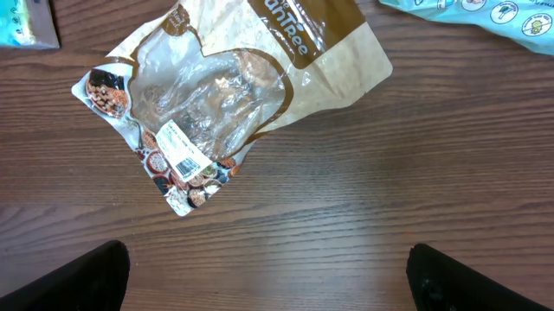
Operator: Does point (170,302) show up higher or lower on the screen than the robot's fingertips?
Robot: lower
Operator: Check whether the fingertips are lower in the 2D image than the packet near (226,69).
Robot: yes
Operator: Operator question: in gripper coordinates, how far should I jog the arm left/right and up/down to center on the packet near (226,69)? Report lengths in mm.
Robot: 37 to the left; 42 up
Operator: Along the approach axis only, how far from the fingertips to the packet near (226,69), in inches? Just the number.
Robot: 5.7
